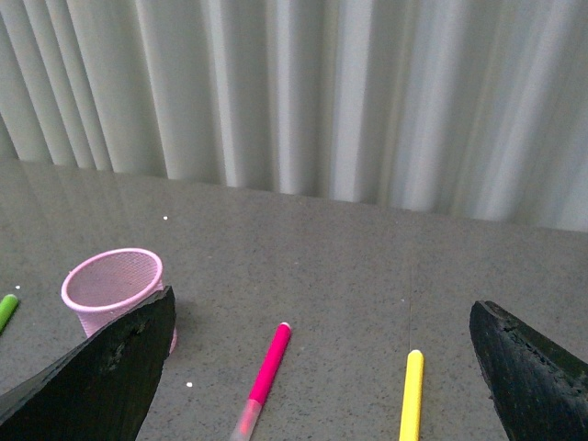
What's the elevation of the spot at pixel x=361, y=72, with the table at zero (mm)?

Its height is 223 mm.

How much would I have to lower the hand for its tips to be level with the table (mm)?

The drop is 244 mm.

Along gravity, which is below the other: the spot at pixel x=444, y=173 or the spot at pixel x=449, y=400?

It's the spot at pixel x=449, y=400.

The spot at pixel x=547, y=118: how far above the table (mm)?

It's 170 mm up.

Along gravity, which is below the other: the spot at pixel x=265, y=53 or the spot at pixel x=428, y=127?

The spot at pixel x=428, y=127 is lower.

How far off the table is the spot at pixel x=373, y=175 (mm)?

It's 49 mm up.

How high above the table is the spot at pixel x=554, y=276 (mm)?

Its height is 0 mm.

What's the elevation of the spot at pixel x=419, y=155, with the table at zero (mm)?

Its height is 98 mm.

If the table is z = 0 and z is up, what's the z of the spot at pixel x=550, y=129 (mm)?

Its height is 153 mm.

